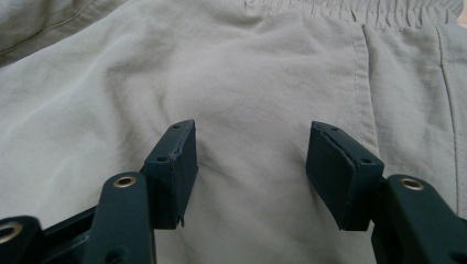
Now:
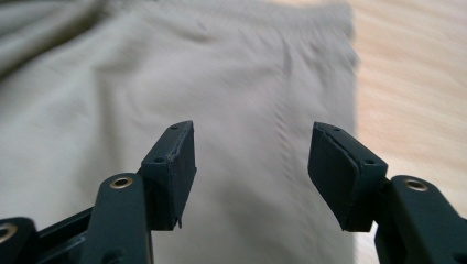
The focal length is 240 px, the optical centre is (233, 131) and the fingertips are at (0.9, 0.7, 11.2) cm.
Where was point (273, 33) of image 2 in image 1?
[347, 16]
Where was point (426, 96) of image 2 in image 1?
out of view
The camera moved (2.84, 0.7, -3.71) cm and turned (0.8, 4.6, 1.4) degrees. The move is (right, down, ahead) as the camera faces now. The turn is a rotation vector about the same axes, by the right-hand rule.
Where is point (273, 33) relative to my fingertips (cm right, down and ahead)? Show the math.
Same point in image 1: (347, 16)
Lens distortion: small
Without the rotation = (347, 16) rotated by (-0.8, -4.6, -1.4) degrees = (321, 21)
Disparity in x = 321 − 273 = 48 px
Pixels from centre = 321 − 233 = 88 px
Depth = (focal length × move right − pixels from centre × move ahead) / disparity = (240 × 2.84 − 88 × (-3.71)) / 48 = (681.6 − (-326.48)) / 48 = 1008.08 / 48 = 21.0 cm
Right of the camera ≈ 3.6 cm
Down from the camera ≈ -8.7 cm
From the fingertips = (right, down, depth) − fingertips = (3.6, -8.7, 21.0) − (0.9, 0.7, 11.2) = (2.7, -9.4, 9.8) cm
Is that point where the fingertips would close? no
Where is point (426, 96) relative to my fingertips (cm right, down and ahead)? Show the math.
Same point in image 1: out of view, so can't triangulate
Estimated depth ≈ 18.8 cm
Right of the camera ≈ 15.3 cm
Down from the camera ≈ -2.8 cm
From the fingertips = (right, down, depth) − fingertips = (15.3, -2.8, 18.8) − (0.9, 0.7, 11.2) = (14.4, -3.5, 7.6) cm
Is that point where the fingertips would close? no
